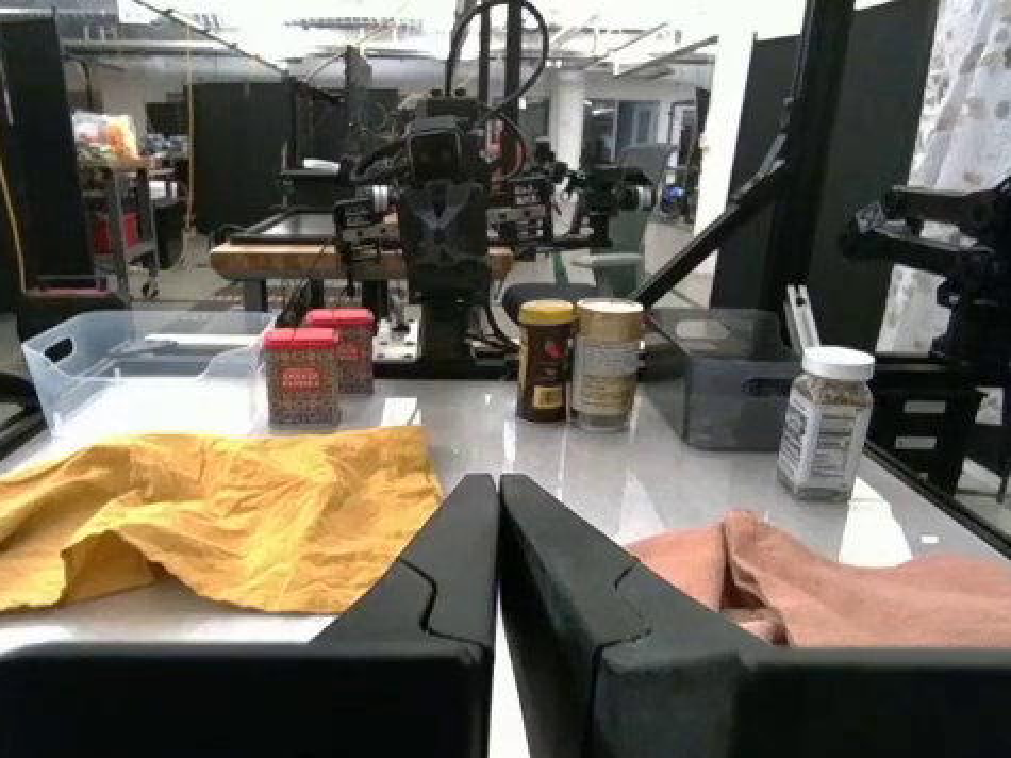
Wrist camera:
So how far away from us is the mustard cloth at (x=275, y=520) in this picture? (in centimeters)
~45.5 centimeters.
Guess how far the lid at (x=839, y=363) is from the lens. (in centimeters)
~46.9 centimeters.
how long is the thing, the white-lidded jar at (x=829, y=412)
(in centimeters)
~11.3 centimeters.
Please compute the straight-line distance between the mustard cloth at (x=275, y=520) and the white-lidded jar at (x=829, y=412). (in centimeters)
~38.8 centimeters.
